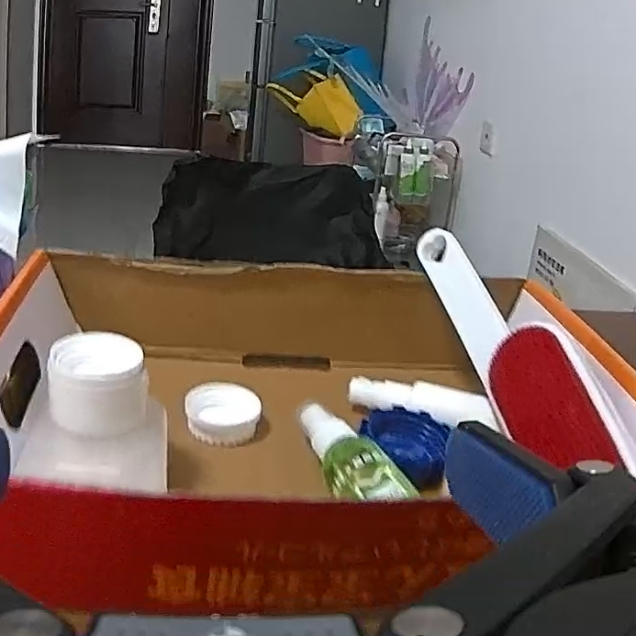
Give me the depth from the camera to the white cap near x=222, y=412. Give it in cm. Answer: Estimated at 35.7 centimetres.
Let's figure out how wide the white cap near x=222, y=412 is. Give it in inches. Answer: Approximately 1.6 inches.
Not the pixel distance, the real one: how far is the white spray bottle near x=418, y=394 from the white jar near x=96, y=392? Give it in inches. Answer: That's roughly 7.3 inches.
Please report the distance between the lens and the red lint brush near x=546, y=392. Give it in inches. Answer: I'd estimate 12.1 inches.
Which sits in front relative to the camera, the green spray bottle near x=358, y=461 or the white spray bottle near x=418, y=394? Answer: It looks like the green spray bottle is nearer.
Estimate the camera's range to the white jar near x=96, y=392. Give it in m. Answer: That's 0.276 metres.
